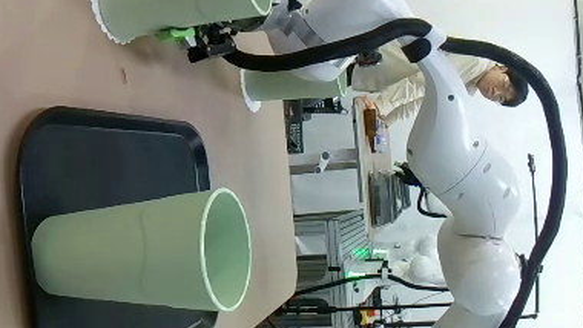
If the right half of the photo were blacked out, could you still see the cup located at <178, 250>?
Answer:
Yes
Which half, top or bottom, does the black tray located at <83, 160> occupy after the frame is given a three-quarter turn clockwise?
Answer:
Bottom
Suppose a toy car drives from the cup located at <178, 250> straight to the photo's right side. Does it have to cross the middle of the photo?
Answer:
Yes
